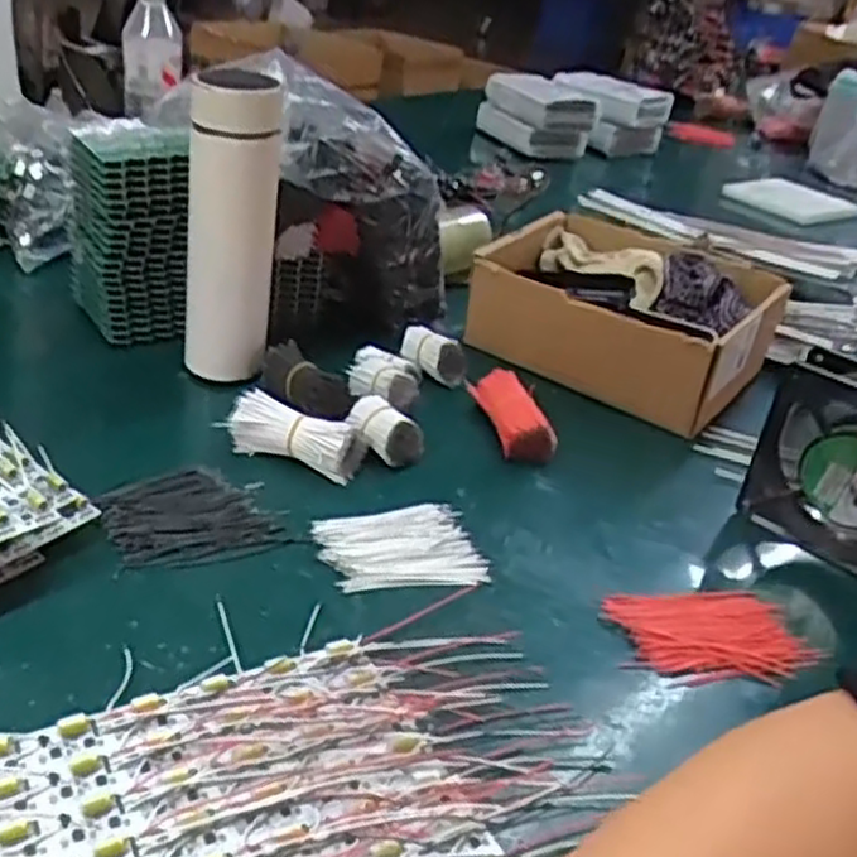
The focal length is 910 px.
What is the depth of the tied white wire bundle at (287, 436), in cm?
62.6
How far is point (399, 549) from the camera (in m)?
0.547
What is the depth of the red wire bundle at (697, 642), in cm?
51.7
